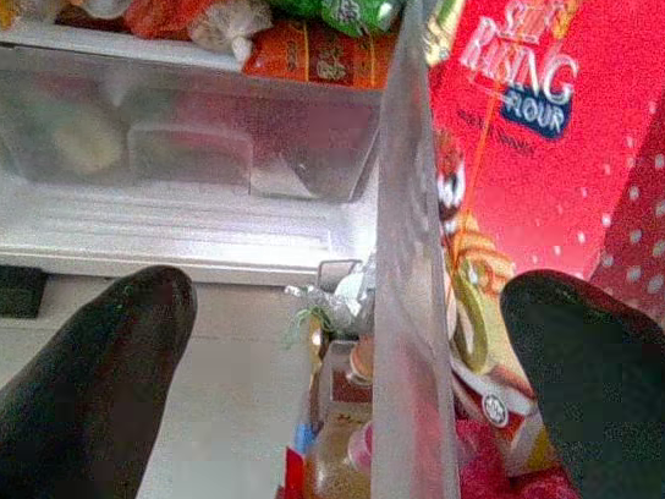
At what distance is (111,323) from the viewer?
0.07 meters

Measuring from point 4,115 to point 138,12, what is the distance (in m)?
0.25

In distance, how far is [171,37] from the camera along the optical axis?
0.56 metres

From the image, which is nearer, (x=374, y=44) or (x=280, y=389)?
(x=374, y=44)

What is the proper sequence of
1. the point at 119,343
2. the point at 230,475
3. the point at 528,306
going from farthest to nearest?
the point at 230,475 > the point at 528,306 > the point at 119,343

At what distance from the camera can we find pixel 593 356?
78 millimetres

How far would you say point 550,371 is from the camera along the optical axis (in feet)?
0.29

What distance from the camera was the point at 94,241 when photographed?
0.72 metres

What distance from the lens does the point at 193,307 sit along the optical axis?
10.2 centimetres

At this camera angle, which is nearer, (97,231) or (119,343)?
(119,343)

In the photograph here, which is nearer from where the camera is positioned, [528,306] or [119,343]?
[119,343]

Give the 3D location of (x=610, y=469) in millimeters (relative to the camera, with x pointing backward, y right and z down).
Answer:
(-75, 41, 33)

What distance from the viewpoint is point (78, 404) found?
6.1cm

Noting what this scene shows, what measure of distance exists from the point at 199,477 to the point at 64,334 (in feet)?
2.30

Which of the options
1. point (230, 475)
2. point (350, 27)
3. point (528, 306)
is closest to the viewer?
point (528, 306)

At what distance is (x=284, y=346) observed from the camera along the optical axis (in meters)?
0.80

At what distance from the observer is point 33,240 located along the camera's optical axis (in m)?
0.70

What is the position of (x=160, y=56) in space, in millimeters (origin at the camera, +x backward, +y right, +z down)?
(-569, -204, -229)

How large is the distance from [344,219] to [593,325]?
28.79 inches

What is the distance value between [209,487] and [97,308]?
697 millimetres

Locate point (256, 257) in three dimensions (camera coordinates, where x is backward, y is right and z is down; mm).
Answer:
(-778, -122, 13)

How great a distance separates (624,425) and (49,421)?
77 mm

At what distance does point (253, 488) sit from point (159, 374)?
68.5 centimetres
